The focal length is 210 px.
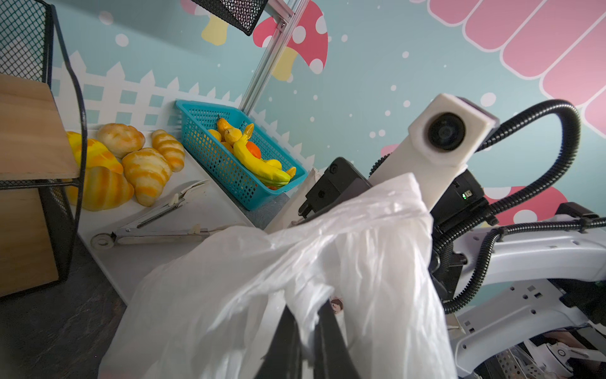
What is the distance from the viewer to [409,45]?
568 mm

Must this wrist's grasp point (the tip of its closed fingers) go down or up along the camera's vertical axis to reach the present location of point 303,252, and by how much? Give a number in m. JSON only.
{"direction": "up", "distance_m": 0.026}

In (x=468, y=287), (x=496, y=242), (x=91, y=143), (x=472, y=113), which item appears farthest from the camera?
(x=91, y=143)

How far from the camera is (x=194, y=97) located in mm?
593

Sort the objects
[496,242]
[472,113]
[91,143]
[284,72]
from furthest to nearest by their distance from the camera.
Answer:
[284,72] → [91,143] → [496,242] → [472,113]

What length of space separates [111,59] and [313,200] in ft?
1.597

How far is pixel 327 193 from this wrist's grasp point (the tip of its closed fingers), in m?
0.096

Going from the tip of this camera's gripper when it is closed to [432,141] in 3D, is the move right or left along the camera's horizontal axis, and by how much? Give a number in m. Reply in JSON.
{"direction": "right", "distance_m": 0.077}

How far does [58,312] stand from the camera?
0.804 feet

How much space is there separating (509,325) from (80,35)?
796mm

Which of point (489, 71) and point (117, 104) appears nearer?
point (117, 104)

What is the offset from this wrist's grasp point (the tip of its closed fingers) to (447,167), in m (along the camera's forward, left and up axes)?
(0.037, -0.088, 0.060)

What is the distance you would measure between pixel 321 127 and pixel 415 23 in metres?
0.354

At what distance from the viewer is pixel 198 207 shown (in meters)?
0.466

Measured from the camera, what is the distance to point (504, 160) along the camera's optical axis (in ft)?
1.766

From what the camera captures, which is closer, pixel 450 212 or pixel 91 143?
pixel 450 212

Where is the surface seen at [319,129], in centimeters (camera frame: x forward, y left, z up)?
(70.3, -4.3, 16.7)

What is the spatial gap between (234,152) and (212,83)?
250 millimetres

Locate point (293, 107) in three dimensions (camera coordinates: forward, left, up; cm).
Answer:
(72.4, 4.6, 24.0)

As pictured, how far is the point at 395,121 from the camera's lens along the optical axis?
0.614m

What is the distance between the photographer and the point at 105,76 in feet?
1.333

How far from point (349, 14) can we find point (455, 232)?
64.3 centimetres

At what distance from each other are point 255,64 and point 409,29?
460mm

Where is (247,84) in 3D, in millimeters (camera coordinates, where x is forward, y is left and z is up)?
(725, 202, 316)

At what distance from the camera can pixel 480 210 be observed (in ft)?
0.630

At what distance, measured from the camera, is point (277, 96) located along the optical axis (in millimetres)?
738

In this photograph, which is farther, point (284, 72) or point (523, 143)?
point (284, 72)
